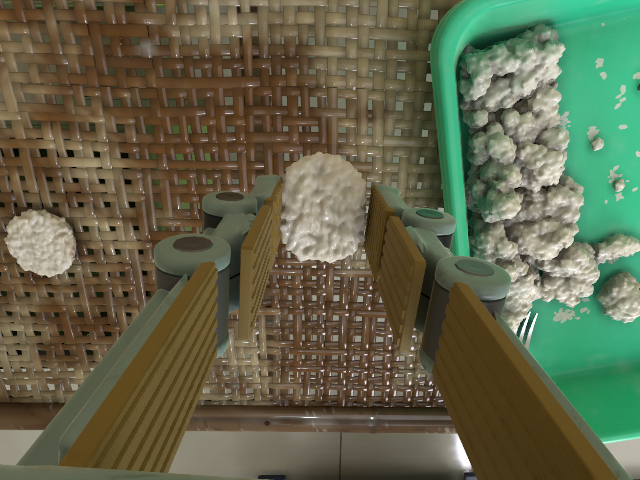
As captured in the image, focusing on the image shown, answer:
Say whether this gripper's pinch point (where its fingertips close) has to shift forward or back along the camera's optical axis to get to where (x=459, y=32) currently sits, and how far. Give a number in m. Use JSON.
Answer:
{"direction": "forward", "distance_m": 0.038}

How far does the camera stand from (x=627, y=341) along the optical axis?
0.38 meters

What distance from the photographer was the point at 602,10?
0.28m

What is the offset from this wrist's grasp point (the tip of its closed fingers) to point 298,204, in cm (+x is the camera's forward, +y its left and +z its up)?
(1.1, 1.3, 1.2)

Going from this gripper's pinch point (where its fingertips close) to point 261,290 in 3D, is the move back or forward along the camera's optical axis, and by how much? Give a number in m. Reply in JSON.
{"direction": "back", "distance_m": 0.042}

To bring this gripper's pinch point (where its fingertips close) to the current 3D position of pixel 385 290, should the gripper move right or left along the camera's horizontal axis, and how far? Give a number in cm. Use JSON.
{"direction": "right", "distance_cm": 2.2}

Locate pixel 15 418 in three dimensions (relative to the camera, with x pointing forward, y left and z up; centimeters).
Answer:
(40.5, 27.6, -16.2)

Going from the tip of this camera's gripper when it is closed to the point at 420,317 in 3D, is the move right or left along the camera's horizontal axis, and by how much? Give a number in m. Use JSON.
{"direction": "right", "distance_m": 0.031}

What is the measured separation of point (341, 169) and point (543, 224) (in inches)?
7.23

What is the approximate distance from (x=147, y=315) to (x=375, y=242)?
0.11 metres

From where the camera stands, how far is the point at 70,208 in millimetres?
341

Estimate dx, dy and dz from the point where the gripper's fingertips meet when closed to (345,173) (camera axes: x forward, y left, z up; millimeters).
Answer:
(8, -9, 26)

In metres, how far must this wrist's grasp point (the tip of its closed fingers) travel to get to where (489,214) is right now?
0.15

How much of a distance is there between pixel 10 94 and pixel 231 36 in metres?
0.16

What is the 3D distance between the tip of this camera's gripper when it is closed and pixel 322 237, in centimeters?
1.9

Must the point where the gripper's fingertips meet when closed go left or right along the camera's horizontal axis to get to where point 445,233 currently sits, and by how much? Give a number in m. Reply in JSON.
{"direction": "right", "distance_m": 0.045}

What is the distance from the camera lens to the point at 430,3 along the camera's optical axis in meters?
0.29

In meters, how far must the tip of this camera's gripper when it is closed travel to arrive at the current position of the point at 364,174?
0.14

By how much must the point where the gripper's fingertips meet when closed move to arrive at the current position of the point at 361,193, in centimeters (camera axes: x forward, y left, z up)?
(1.0, -1.7, 1.7)

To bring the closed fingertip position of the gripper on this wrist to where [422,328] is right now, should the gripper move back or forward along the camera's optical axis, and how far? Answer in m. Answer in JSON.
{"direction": "back", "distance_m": 0.050}
